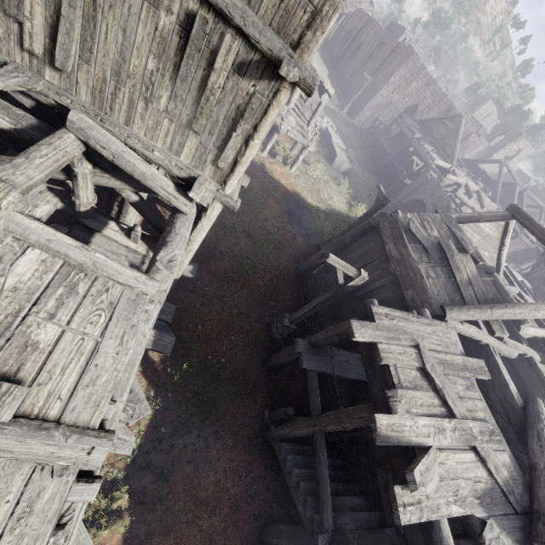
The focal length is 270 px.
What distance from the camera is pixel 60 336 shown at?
11.2 ft

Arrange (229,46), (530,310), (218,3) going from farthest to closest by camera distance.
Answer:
(530,310) → (229,46) → (218,3)

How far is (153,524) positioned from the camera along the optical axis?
6.33m

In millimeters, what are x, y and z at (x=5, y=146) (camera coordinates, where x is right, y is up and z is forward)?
(-7746, 3669, 7906)

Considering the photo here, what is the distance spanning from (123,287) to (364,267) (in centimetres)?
897

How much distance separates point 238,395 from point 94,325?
6.42 meters

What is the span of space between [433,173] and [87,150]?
82.8 feet

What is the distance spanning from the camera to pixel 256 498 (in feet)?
25.5

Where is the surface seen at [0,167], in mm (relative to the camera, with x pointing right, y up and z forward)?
(-3615, 1398, 3621)

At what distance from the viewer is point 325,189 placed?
21281 mm

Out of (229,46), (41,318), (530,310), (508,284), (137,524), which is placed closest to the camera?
(41,318)

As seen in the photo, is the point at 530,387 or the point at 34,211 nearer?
the point at 34,211

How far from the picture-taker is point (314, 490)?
7004 millimetres

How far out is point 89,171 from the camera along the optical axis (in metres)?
5.81

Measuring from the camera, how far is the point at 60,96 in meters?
4.87

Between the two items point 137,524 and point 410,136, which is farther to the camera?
point 410,136

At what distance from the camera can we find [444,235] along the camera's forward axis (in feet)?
33.3

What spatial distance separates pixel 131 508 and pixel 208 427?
7.84ft

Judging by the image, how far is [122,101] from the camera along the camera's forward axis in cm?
495

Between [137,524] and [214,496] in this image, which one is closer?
[137,524]

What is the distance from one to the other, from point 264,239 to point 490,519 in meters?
11.4

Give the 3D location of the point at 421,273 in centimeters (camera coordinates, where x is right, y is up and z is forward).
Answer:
(484, -4, 882)

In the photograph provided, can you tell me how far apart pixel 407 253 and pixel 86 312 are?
9370 mm
